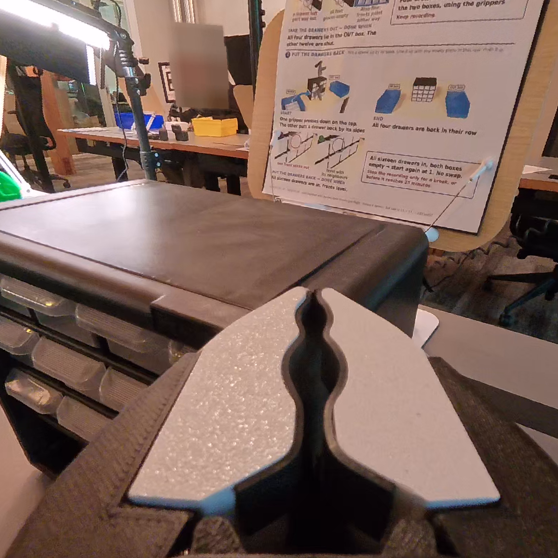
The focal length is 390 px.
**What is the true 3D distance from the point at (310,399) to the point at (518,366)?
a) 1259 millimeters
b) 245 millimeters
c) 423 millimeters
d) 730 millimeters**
c

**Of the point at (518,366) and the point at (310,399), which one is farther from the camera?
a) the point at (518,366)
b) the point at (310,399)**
a

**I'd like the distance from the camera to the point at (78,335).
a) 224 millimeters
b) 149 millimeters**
a

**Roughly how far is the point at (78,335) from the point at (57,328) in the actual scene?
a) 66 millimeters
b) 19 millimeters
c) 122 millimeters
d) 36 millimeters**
b

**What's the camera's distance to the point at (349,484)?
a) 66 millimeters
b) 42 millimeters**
a

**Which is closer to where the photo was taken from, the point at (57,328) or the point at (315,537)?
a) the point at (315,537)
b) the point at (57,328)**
a

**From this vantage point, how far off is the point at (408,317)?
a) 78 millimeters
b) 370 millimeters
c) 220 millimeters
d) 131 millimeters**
c

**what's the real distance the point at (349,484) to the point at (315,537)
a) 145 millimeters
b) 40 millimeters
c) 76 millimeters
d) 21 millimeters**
a

